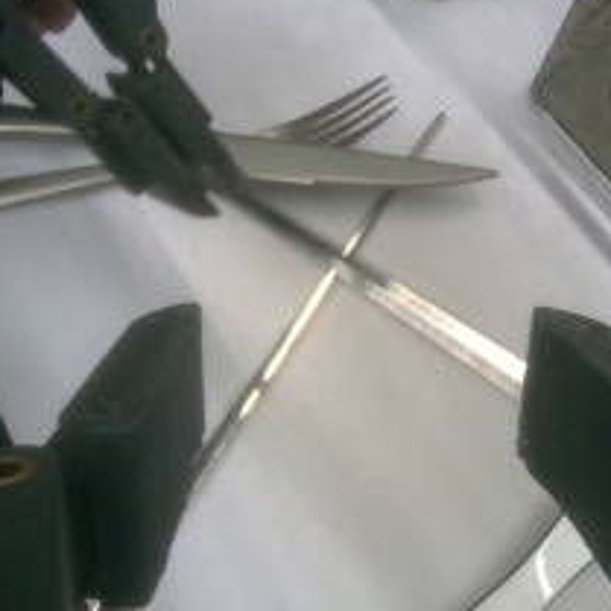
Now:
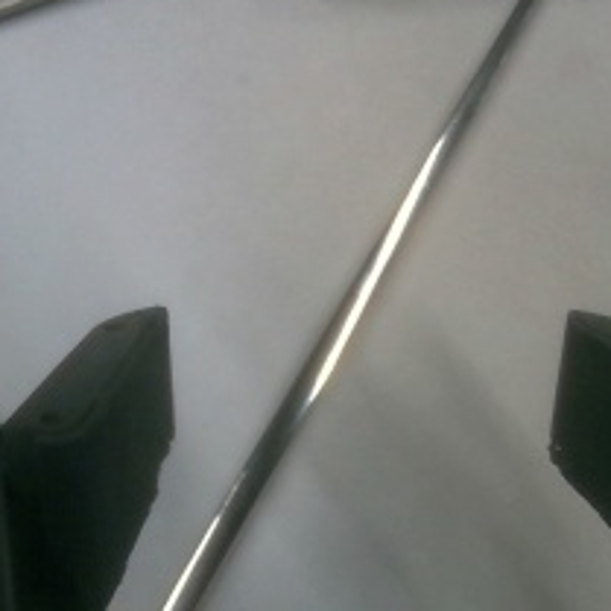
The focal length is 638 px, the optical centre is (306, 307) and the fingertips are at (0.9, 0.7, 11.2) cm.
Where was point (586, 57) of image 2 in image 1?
[402, 255]
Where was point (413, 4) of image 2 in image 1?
[302, 217]
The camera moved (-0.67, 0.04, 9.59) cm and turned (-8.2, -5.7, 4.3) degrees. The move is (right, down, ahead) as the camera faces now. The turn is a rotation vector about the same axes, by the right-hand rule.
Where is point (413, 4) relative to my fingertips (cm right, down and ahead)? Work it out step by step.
Match in image 1: (302, 217)
Lens distortion: small
Without the rotation = (302, 217) rotated by (8.2, 5.7, -4.3) degrees = (356, 119)
Shift in y = 119 − 4 = 115 px
Pixels from centre = 119 − 307 = -188 px
Depth = (focal length × move down − pixels from centre × move ahead) ÷ shift = (638 × 0.04 − (-188) × 9.59) ÷ 115 = (25.52 − (-1802.92)) ÷ 115 = 1828.44 ÷ 115 = 15.9 cm
Right of the camera = (x − centre x) × depth ÷ focal length = (413 − 306) × 15.9 ÷ 638 = 2.7 cm
Down from the camera = (y − centre y) × depth ÷ focal length = (4 − 307) × 15.9 ÷ 638 = -7.6 cm
From the fingertips = (right, down, depth) − fingertips = (2.7, -7.6, 15.9) − (0.9, 0.7, 11.2) = (1.8, -8.3, 4.7) cm
Between the fingers? no
